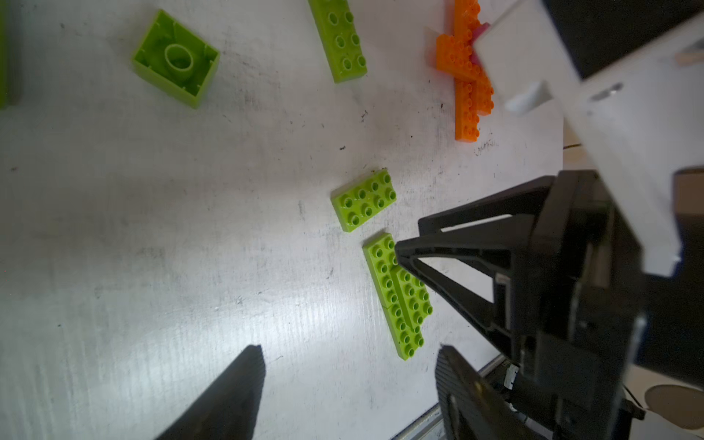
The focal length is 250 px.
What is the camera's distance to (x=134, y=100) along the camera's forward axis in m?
0.142

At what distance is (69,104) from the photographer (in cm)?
12.8

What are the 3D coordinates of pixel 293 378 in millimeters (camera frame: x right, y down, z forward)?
(-46, 122, 201)

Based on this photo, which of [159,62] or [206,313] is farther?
[206,313]

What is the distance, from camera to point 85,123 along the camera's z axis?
132 millimetres

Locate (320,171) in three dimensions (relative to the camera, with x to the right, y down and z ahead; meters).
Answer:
(-0.025, -0.038, 0.207)

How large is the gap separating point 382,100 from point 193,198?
0.183 meters

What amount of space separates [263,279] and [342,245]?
72mm

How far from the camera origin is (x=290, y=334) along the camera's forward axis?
19.8cm

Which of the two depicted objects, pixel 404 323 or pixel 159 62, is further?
pixel 404 323

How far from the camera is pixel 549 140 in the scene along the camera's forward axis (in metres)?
0.455

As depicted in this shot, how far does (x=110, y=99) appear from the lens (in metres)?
0.136

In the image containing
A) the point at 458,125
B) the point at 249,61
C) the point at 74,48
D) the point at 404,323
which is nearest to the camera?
the point at 74,48

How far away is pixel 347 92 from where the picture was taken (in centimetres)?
21.8

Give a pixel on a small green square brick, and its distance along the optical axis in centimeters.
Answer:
(176, 59), 13.8 centimeters

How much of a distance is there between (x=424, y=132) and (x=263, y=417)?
0.951 feet

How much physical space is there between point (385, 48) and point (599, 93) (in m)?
0.205

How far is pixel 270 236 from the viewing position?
186mm
